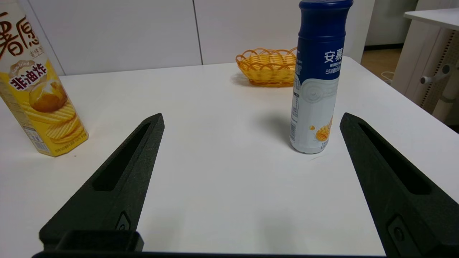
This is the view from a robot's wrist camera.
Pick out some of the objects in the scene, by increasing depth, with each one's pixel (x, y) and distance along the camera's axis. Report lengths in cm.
blue and white bottle: [322, 33], 22.4 cm
yellow snack box: [30, 86], 29.4 cm
yellow wicker basket: [262, 67], 47.5 cm
white metal cabinet: [227, 29], 59.7 cm
white metal cabinet: [85, 36], 61.0 cm

